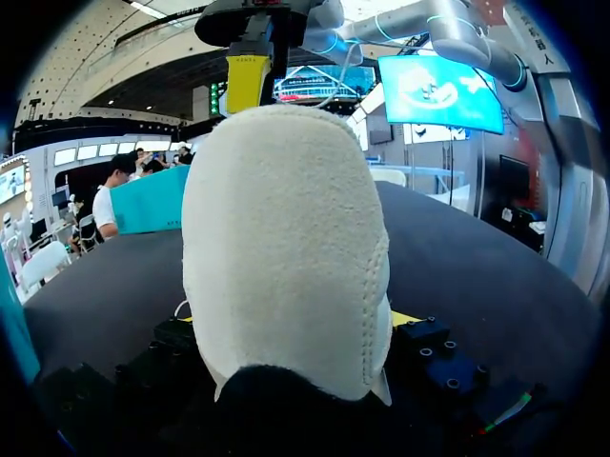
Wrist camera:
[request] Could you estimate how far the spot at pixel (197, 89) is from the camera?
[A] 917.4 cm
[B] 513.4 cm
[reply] [B]
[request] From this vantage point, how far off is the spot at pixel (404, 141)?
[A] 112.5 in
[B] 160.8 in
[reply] [B]
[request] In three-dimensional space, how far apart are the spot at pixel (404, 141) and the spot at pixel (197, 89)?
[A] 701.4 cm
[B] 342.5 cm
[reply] [A]
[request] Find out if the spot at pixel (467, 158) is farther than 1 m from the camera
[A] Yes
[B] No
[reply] [A]
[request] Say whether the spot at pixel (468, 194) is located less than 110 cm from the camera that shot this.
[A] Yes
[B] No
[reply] [B]
